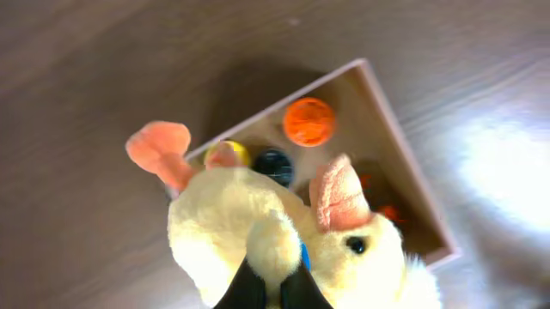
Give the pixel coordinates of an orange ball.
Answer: (310, 122)
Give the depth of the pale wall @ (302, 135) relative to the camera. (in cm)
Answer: I don't see any pale wall in this image.
